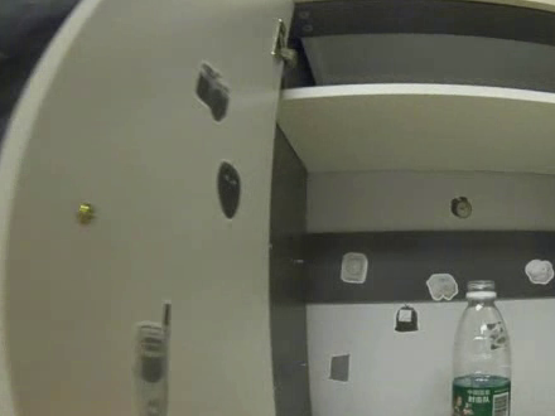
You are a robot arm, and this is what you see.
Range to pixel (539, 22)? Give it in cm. Approximately 39.3 cm.
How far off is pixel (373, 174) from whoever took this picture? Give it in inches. Approximately 24.5 in.
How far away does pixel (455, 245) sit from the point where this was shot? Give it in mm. Approximately 561 mm.
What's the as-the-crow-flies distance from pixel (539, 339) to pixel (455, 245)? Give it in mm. Approximately 218 mm.
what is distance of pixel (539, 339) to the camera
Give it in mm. Approximately 487 mm.
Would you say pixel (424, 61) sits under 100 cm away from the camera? Yes.
